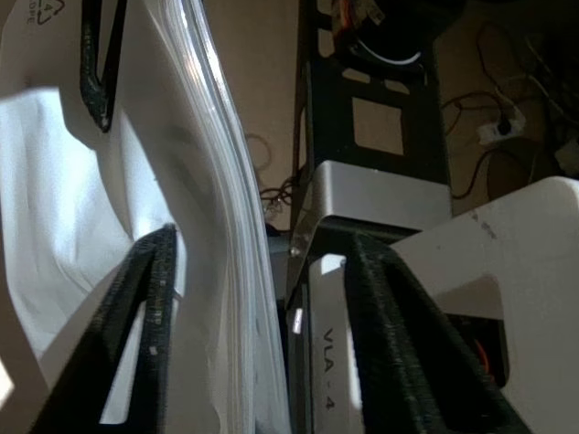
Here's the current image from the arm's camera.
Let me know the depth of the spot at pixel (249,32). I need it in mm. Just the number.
1406

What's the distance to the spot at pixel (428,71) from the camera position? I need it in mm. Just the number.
633

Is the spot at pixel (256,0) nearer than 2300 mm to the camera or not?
yes

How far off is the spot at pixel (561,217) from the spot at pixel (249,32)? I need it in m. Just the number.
1.205

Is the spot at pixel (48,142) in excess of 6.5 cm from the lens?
yes

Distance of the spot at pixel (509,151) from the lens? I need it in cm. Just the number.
171.7

